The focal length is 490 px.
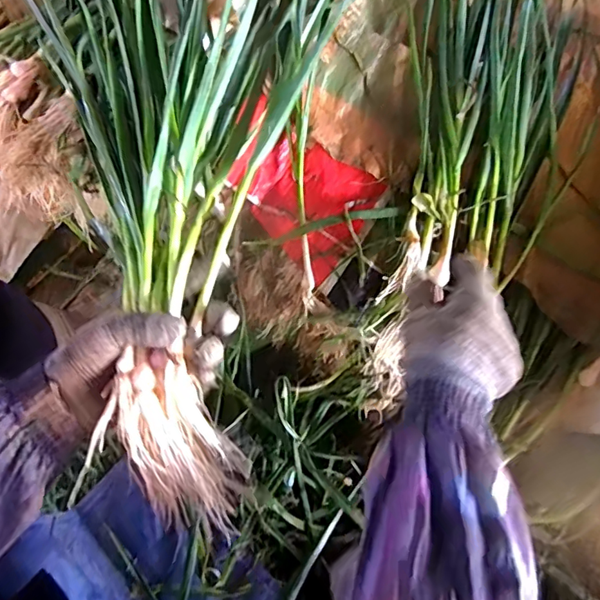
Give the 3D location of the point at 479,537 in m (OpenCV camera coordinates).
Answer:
(0.096, 0.126, 0.303)

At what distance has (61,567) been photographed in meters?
0.46

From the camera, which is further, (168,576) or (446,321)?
(168,576)

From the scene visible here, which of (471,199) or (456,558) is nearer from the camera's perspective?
(456,558)

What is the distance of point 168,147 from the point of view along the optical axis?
0.38 m

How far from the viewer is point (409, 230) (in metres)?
0.47

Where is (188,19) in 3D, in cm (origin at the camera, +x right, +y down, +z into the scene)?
(-10.1, -25.5, 40.2)

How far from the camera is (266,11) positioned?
456 mm

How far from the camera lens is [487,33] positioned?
0.51 metres

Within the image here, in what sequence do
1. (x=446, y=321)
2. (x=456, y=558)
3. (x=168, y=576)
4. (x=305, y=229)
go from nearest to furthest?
(x=456, y=558), (x=446, y=321), (x=305, y=229), (x=168, y=576)

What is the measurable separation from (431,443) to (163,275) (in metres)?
0.22

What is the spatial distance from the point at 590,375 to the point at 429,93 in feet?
1.11

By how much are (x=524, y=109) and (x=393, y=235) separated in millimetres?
203

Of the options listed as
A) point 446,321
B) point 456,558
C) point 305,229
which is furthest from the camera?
point 305,229

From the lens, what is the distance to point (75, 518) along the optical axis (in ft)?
1.78

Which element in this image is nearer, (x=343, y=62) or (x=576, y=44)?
(x=343, y=62)

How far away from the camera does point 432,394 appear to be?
34.7 cm

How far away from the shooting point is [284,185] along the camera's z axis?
496 mm

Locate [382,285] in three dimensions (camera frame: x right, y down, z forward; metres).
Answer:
(0.078, -0.019, 0.487)

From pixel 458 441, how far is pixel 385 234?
22.7cm

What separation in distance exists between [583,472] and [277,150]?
435mm

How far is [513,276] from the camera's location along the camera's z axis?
506 millimetres

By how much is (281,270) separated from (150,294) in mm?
176
